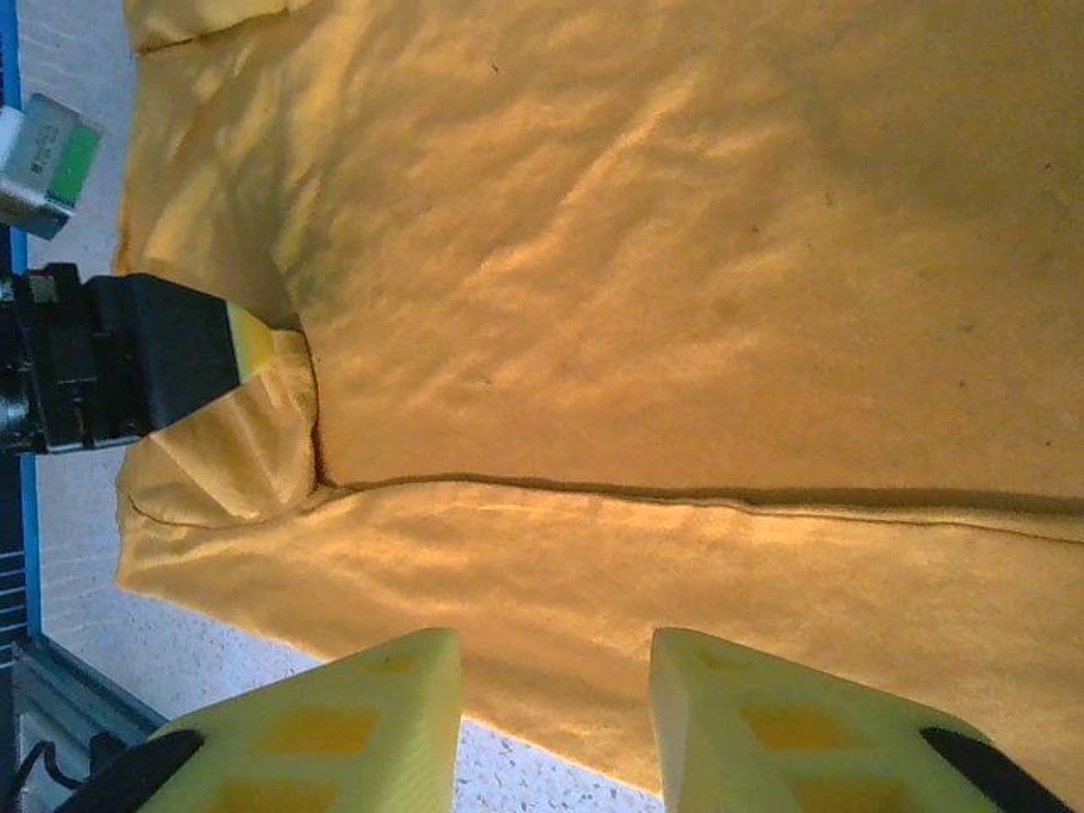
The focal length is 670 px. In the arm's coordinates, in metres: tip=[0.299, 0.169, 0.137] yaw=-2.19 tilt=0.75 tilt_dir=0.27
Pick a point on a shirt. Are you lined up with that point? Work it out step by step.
Shirt: at (644, 254)
Where the gripper would land if lowered straight down: (803, 525)
Error right in the picture ≈ -0.051 m
Error up in the picture ≈ 0.087 m
Picture right, in the arm's axes = (cos(yaw), sin(yaw)) = (cos(-2.19), sin(-2.19)) = (-0.580, -0.814)
Picture up, in the arm's axes = (-sin(yaw), cos(yaw)) = (0.814, -0.580)
Move = error right * picture right + error up * picture up = -0.051 * (-0.580, -0.814) + 0.087 * (0.814, -0.580) = (0.100, -0.009) m
Target = tip + move = (0.299, 0.169) + (0.100, -0.009) = (0.399, 0.160) m
Distance to move = sqrt(0.100^2 + (-0.009)^2) = 0.100 m
Lined up (within 0.02 m)? 0.100 >= 0.02, so no
